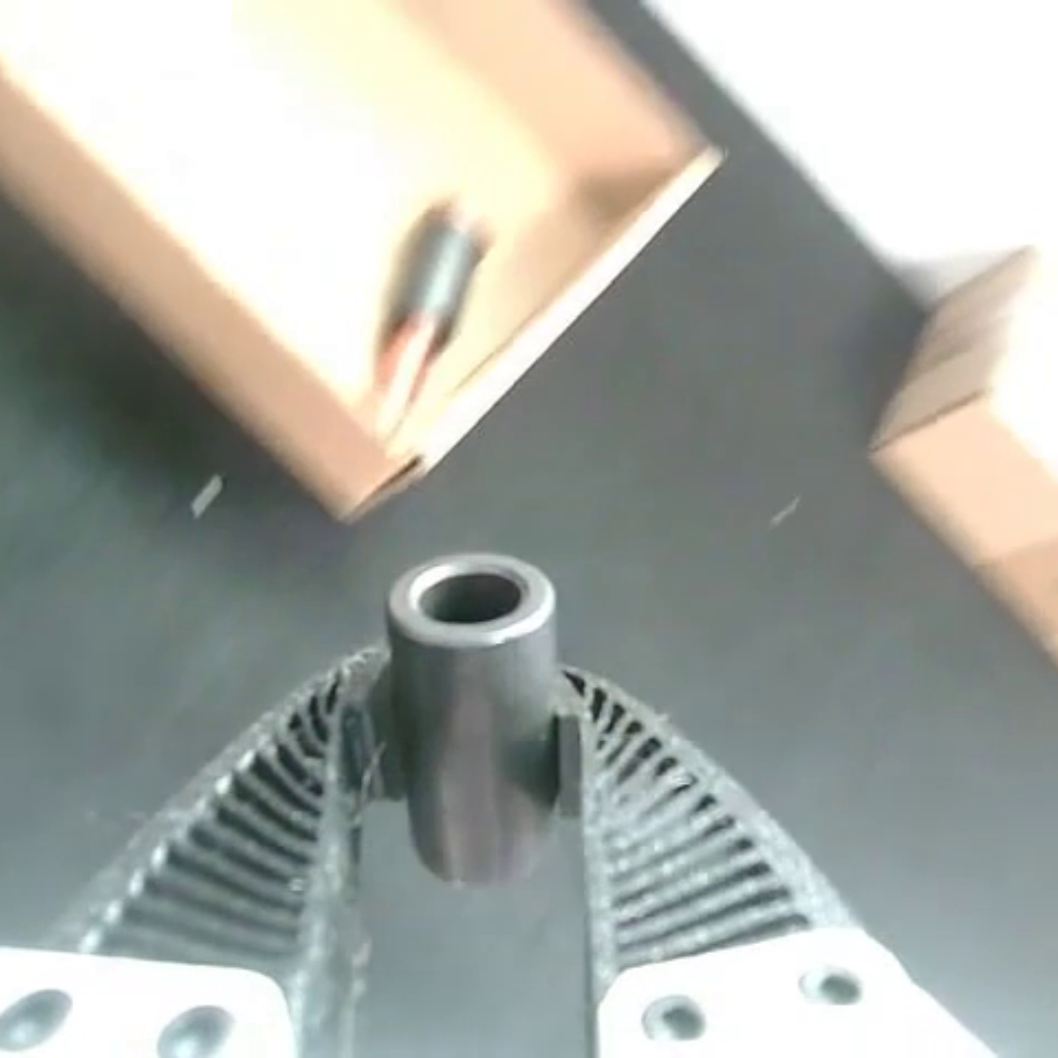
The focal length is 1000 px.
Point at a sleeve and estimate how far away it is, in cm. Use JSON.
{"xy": [470, 673], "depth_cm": 10.8}
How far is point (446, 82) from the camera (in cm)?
30.6
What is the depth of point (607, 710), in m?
0.116
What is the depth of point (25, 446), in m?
0.215
